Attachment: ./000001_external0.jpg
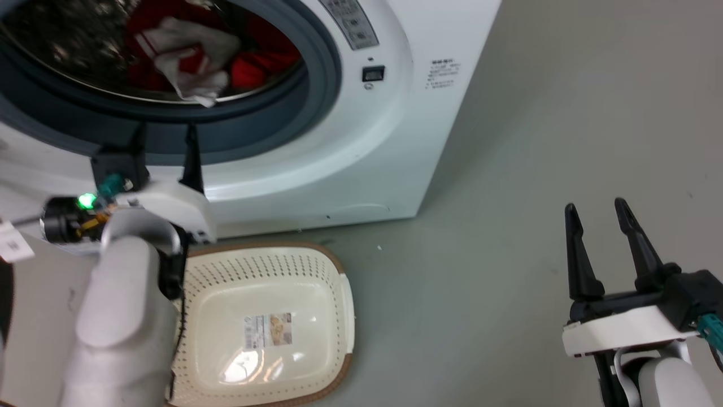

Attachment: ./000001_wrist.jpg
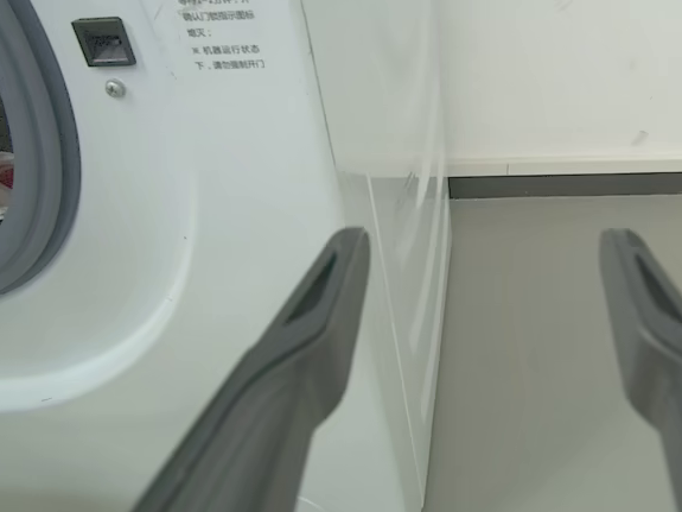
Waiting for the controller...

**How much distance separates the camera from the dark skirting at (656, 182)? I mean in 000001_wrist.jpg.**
about 34.3 inches

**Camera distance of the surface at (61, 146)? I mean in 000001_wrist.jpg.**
about 13.2 inches

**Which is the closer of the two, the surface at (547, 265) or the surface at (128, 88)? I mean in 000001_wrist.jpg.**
the surface at (128, 88)

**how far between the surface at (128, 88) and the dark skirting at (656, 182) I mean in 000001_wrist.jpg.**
about 32.9 inches

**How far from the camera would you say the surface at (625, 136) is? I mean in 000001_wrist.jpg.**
about 33.1 inches

